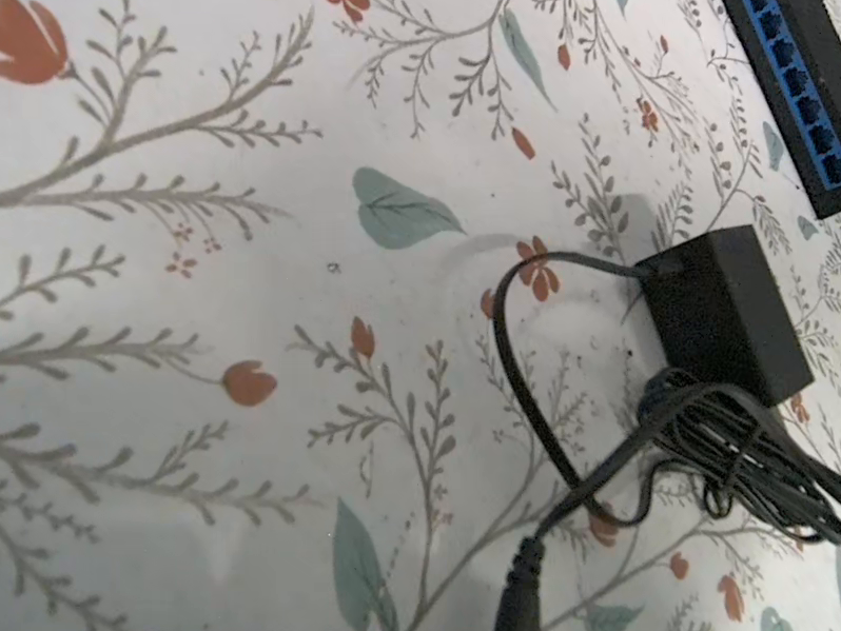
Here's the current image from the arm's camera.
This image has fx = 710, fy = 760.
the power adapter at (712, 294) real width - 3.8 cm
